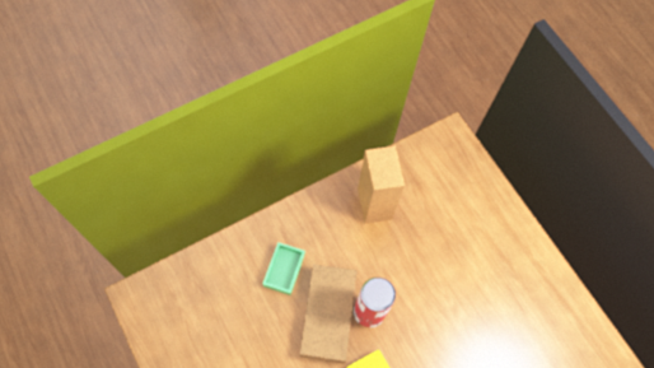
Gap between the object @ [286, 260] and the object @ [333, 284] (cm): 2.1 centimeters
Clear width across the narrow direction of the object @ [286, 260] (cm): 4.2 centimeters
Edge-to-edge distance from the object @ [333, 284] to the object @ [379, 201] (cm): 9.7 centimeters
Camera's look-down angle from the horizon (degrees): 65 degrees
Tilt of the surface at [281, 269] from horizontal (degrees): 1 degree
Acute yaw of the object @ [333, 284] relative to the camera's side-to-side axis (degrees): 83 degrees
